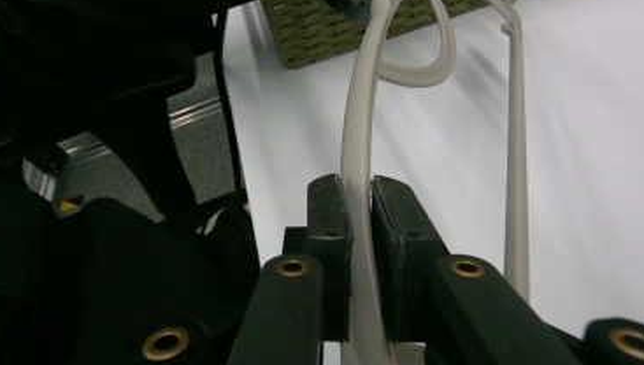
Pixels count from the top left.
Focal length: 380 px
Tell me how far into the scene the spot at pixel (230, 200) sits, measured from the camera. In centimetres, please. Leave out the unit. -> 50.7
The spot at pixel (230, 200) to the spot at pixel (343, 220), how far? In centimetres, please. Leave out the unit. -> 44.2
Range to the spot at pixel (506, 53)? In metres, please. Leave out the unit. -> 0.355
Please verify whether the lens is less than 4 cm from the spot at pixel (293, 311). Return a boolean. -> false
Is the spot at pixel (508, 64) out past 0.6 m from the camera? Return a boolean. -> false
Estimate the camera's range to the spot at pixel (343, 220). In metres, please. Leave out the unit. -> 0.084
